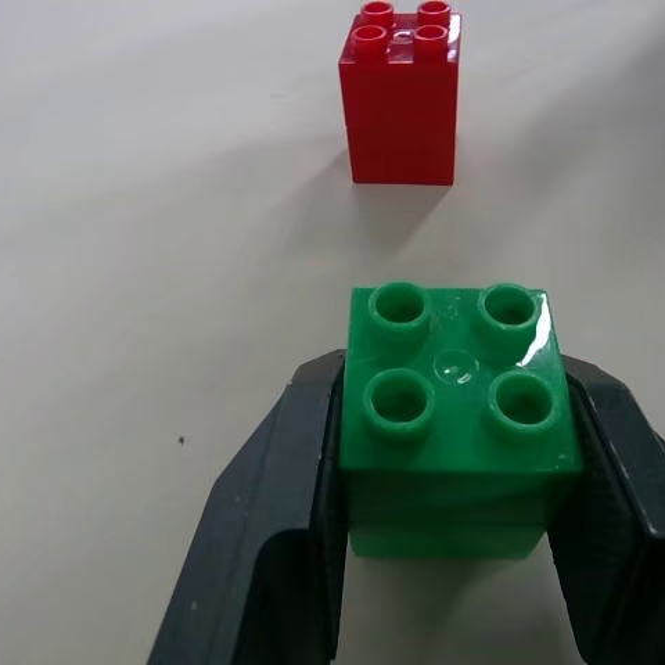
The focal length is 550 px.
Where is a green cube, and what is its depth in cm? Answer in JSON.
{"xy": [460, 446], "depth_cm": 7.0}
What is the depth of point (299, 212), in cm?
17.1
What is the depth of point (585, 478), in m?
0.070
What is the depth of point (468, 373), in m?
0.076
